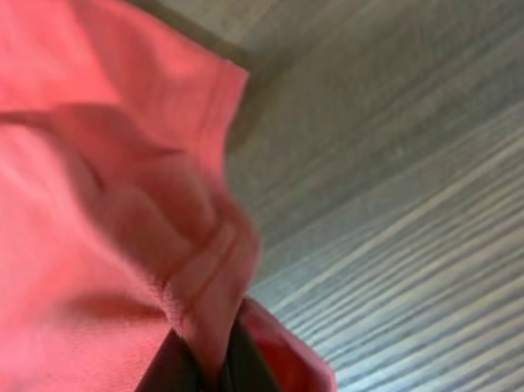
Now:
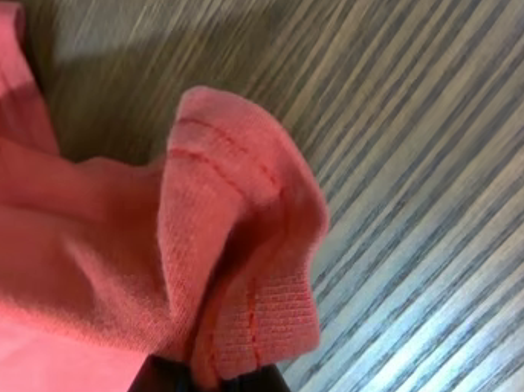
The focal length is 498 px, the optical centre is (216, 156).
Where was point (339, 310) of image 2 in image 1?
[457, 309]
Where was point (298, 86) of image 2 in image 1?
[493, 152]
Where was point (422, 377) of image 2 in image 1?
[498, 373]
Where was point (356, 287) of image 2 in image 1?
[477, 296]
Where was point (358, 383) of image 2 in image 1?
[448, 365]
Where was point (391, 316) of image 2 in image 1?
[494, 323]
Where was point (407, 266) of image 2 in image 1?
[519, 291]
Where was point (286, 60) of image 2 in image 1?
[492, 133]
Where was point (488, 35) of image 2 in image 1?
out of view
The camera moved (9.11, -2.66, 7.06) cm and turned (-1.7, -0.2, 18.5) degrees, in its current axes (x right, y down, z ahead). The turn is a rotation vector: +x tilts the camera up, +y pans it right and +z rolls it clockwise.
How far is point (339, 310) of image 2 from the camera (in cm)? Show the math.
Match in image 1: (457, 309)
Lens distortion: small
With the camera's turn undone = (457, 309) rotated by (1.7, 0.2, -18.5) degrees = (491, 210)
Parallax in x = 491 − 339 = 152 px
Pixels from centre = 491 − 216 = 275 px
Depth = (focal length × move right − pixels from centre × move ahead) / parallax = (498 × 9.11 − 275 × 7.06) / 152 = (4536.78 − 1941.5) / 152 = 2595.28 / 152 = 17.1 cm
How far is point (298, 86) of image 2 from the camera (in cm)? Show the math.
Match in image 1: (493, 152)
Lens distortion: small
With the camera's turn undone = (493, 152) rotated by (1.7, 0.2, -18.5) degrees = (478, 49)
Parallax in x = 478 − 298 = 180 px
Pixels from centre = 478 − 216 = 262 px
Depth = (focal length × move right − pixels from centre × move ahead) / parallax = (498 × 9.11 − 262 × 7.06) / 180 = (4536.78 − 1849.72) / 180 = 2687.06 / 180 = 14.9 cm
